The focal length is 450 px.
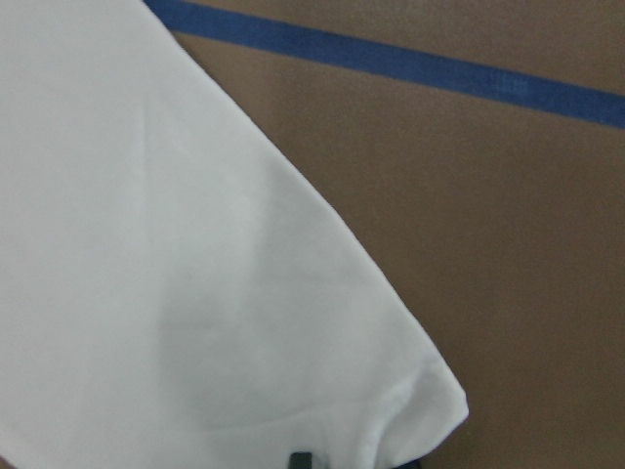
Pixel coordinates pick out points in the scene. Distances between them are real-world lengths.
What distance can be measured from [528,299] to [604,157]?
51 mm

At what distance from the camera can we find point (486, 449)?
5.88 inches

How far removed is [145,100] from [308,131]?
2.15 inches

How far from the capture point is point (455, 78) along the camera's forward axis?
0.476ft

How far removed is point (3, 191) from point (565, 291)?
0.19 metres

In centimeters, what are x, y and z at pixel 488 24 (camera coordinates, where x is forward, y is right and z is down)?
(14.4, 5.6, -6.7)

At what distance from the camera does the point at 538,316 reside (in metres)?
0.15

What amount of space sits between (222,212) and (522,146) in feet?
0.33

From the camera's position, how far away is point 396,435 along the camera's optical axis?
0.15 m

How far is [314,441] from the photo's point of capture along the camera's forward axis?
0.493ft

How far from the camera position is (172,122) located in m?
0.15

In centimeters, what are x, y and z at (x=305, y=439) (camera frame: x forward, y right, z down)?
(15.1, -0.3, 6.9)

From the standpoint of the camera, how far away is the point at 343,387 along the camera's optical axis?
0.15 m

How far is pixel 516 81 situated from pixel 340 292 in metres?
0.09

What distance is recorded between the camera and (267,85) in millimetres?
148

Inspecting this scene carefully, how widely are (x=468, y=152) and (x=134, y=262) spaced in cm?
11.6

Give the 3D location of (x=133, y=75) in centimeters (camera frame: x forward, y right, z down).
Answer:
(14.9, -6.0, -5.2)

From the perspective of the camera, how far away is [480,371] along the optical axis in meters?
0.15
